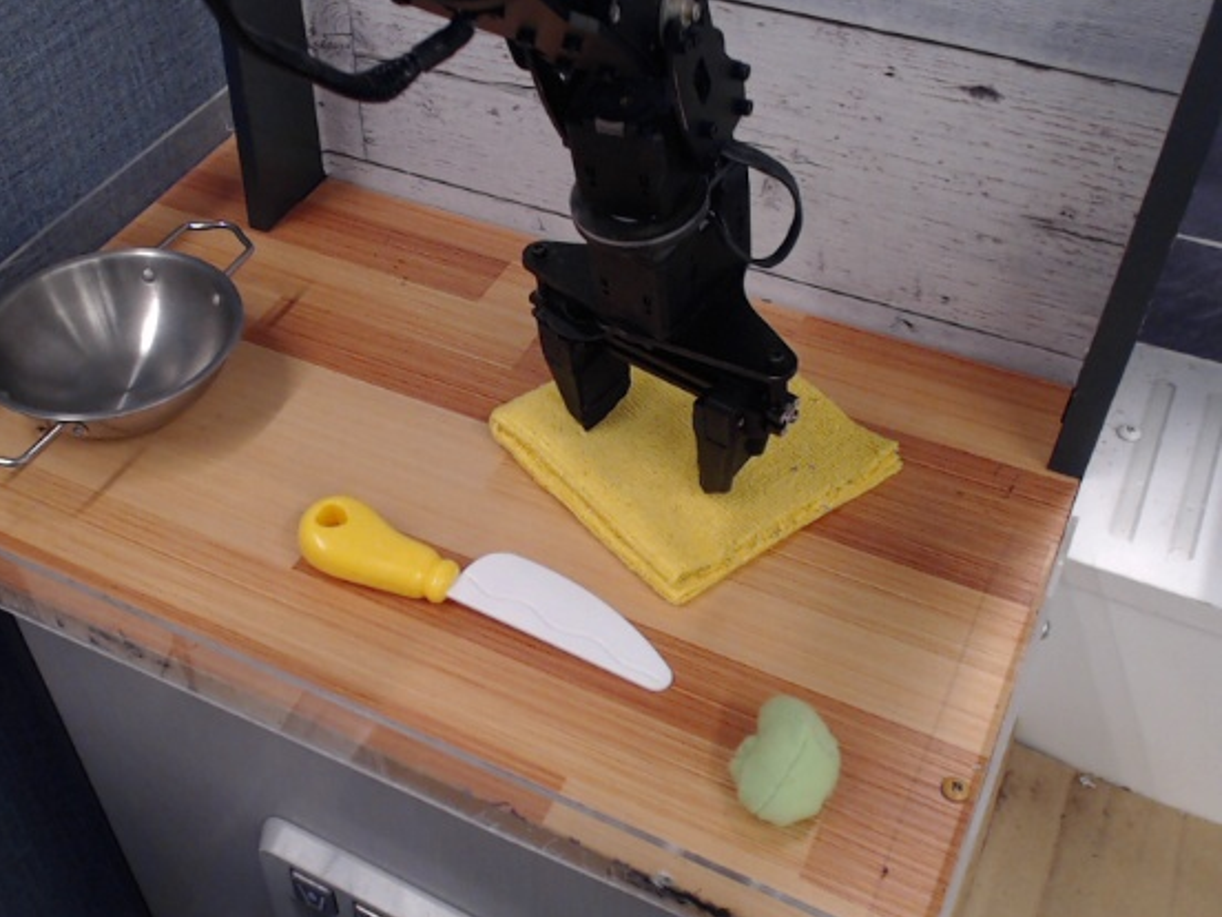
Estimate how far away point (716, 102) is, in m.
0.361
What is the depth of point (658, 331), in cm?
40.6
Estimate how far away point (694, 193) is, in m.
0.379
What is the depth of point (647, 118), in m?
0.350
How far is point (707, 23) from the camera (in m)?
0.340
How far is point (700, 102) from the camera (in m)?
0.350
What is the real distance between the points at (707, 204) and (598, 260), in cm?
3.8
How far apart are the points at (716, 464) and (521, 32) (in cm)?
15.5
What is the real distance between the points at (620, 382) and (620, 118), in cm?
14.2
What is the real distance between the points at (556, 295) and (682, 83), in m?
0.120
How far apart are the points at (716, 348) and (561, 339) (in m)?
0.062
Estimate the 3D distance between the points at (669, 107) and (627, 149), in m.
0.015
